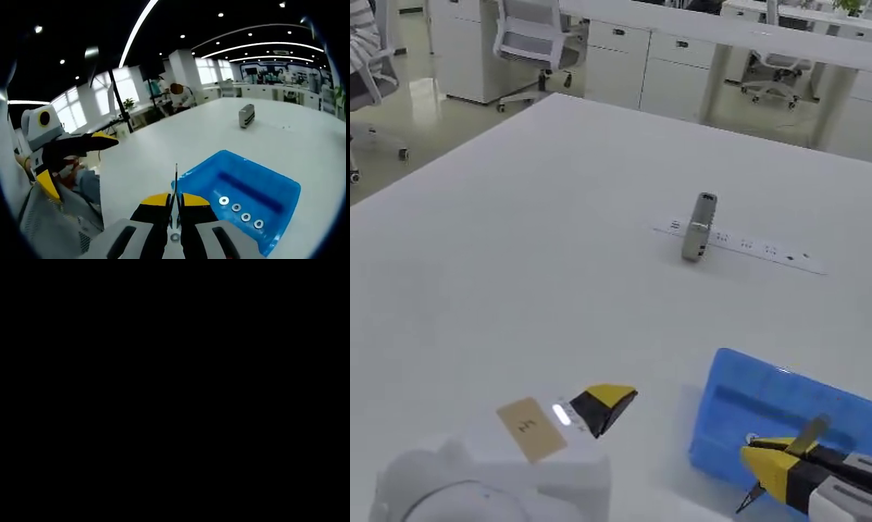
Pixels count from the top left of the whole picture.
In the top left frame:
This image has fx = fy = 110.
Q: Depth of the tabletop at <162, 142> from the viewer in cm? Roughly is fine. Tell me briefly.
A: About 43cm from the camera.
Q: Distance between pixel <210, 91> and the tabletop at <162, 142> please
[cm] Roughly is fine. Tell me briefly.
A: Straight line: 318cm.
Q: For this image, determine the depth of the washer at <174, 236>. [cm] Roughly is fine. Answer in a sentence.
A: I'd estimate 12cm.
Q: Pixel <210, 91> vs the container at <259, 181>: is the first one farther from the camera? (Y/N)
A: Y.
Q: what's the real distance the washer at <174, 236> to the container at <259, 181>
[cm] Roughly is fine. Tell me briefly.
A: Straight line: 16cm.
Q: Distance of pixel <174, 59> relative to pixel <94, 199> in cm? Roughly is fine. Tell me briefly.
A: About 447cm.
Q: How far into the scene is pixel <229, 162>, counting from the camera in cm? Roughly is fine. Tell me briefly.
A: Estimated at 19cm.
Q: Which is farther away in this picture, pixel <110, 69> or pixel <174, 59>? Answer in a sentence.
A: Pixel <174, 59> is the more distant one.
